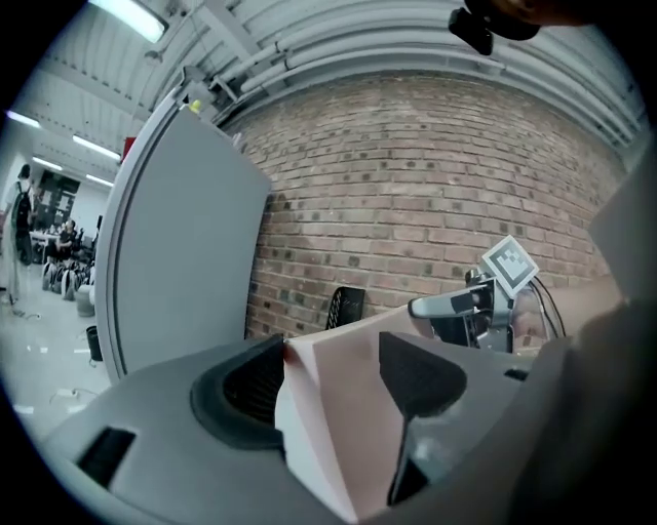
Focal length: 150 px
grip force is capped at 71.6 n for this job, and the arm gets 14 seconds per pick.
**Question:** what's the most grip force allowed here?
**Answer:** the grip force is capped at 71.6 n.

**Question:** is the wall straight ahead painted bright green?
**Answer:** no, it's a brownish-red brick wall.

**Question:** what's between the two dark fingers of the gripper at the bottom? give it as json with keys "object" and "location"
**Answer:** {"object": "pale pinkish flat-sided item", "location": "between the gripper's dark fingers"}

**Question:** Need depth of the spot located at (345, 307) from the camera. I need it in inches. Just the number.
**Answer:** 21.4

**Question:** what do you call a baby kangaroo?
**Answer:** a joey

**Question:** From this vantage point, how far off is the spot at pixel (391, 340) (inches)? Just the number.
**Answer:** 3.1

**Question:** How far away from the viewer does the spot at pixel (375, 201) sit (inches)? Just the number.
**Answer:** 22.1

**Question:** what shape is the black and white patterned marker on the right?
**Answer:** a square, tilted like a diamond

